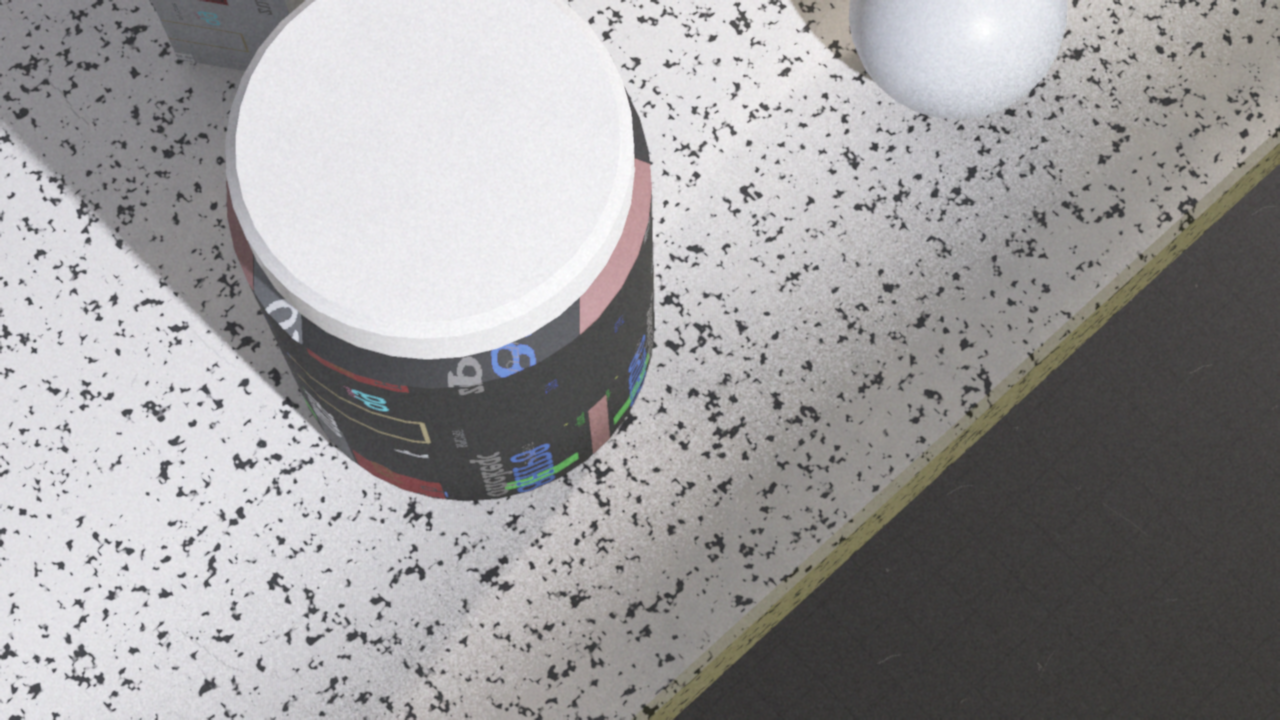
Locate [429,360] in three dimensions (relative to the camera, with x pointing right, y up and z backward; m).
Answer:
(-0.034, 0.000, -0.422)

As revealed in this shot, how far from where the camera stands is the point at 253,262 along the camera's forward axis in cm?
42.9

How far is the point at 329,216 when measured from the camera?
1.351 feet

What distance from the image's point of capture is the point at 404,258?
410 mm

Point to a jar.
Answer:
[448, 235]

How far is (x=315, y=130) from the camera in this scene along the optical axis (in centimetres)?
41.6

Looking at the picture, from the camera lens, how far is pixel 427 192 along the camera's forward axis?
0.41 meters

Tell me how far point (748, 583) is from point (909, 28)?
0.363 feet

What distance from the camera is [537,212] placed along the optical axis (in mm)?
412

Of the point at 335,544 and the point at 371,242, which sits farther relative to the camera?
the point at 335,544

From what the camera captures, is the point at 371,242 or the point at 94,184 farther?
the point at 94,184

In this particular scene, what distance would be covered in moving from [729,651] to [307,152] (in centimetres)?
14.5

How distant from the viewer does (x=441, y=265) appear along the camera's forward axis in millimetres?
409

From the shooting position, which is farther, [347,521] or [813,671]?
[813,671]

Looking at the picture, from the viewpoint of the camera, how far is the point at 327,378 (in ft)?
1.44

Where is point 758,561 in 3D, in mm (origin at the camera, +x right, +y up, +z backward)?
(23, -39, -499)

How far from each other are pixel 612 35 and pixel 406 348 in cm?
13.9

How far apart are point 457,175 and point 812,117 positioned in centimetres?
13.1
